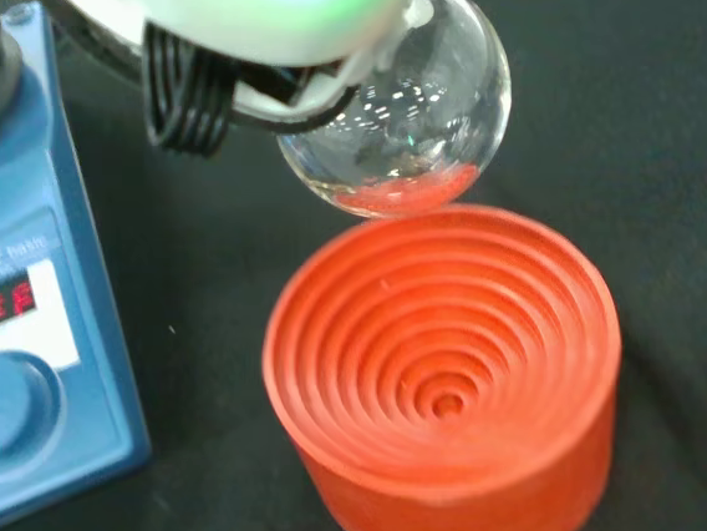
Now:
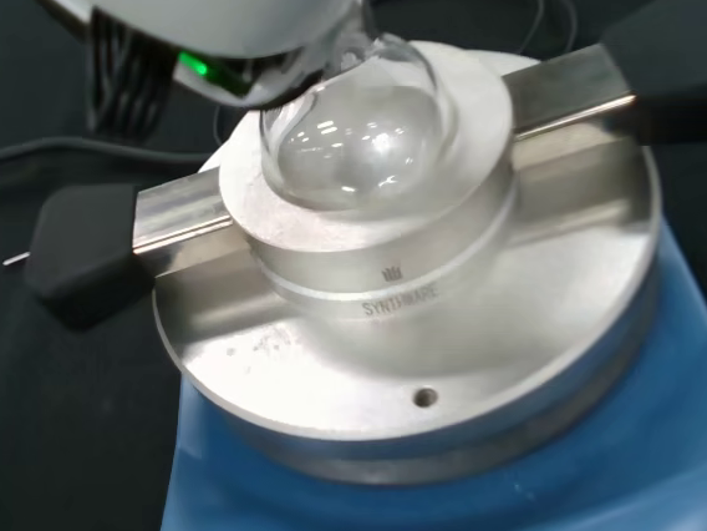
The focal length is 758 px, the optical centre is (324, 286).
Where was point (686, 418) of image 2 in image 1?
[11, 155]
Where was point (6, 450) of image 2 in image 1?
out of view
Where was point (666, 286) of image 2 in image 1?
[29, 95]
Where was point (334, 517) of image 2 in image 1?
out of view
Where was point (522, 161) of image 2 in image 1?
out of view
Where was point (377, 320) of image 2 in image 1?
out of view
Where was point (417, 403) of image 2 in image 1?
out of view
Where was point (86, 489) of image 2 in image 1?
out of view
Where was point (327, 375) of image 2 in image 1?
out of view
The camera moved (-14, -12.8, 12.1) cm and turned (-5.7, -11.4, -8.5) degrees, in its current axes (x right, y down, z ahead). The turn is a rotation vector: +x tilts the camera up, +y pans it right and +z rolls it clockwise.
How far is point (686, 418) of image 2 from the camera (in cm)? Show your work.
Match in image 1: (11, 155)
Lens distortion: small
Without the rotation = (11, 155) rotated by (5.7, 11.4, 8.5) degrees = (197, 53)
Shift in x = 197 − 686 = -489 px
Pixels from centre = 197 − 324 = -127 px
Depth = (focal length × move right − pixels from centre × move ahead) / shift = (758 × (-14) − (-127) × 12.1) / (-489) = (-10612 − (-1536.7)) / (-489) = -9075.3 / (-489) = 18.6 cm
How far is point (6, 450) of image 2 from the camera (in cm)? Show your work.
Match in image 1: out of view, so can't triangulate
Depth ≈ 32.5 cm
